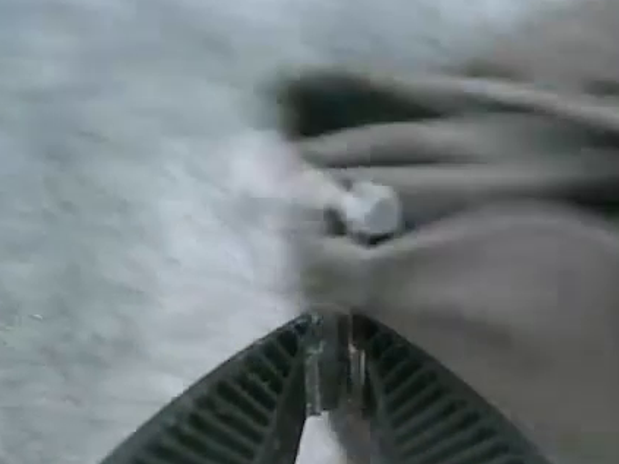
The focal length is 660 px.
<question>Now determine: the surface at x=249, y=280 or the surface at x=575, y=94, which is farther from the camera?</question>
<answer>the surface at x=249, y=280</answer>
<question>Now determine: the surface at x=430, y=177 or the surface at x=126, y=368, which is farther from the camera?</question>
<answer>the surface at x=126, y=368</answer>
